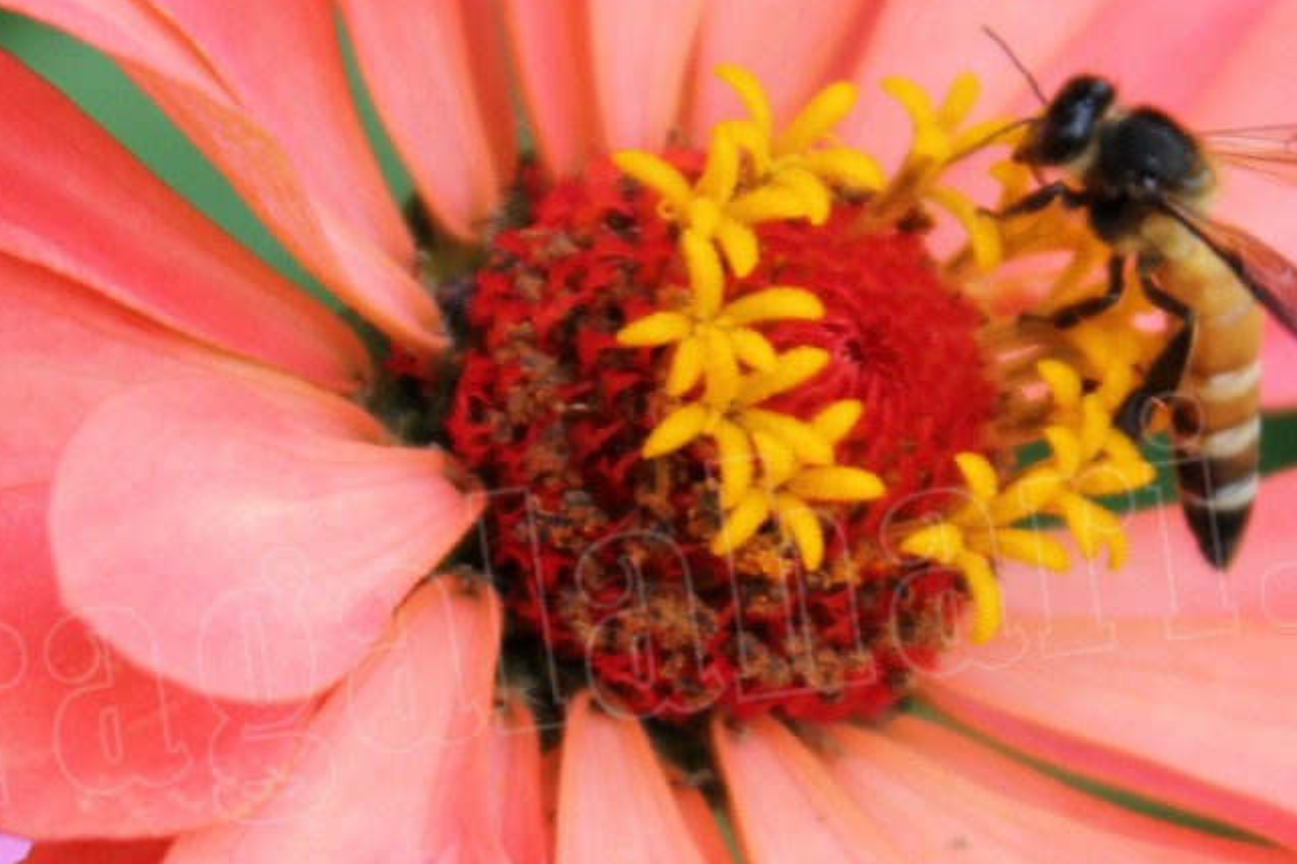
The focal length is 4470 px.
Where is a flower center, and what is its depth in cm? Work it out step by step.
Position in the image: (775, 419)
Opposite edges: (488, 488), (1134, 326)
Span in the image = sqrt((1134 - 488)**2 + (488 - 326)**2) = 666 px
Actual span ~ 2.1 cm
Depth = focal length * actual span / span in the image = 4470 * 2.1 / 666 = 14.1 cm
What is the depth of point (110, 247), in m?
0.123
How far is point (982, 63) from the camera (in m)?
0.144
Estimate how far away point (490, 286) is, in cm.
13.8
